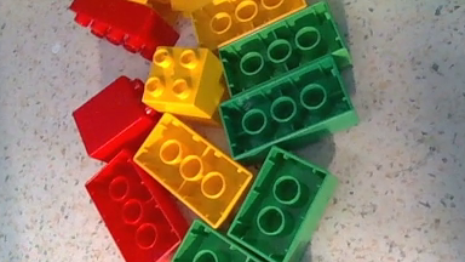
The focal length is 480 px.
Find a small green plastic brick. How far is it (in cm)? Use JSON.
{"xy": [306, 34], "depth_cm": 24.8}
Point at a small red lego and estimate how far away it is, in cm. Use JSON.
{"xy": [130, 24], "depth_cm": 27.5}
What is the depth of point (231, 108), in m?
0.249
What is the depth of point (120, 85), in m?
0.263
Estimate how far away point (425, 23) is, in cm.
24.7
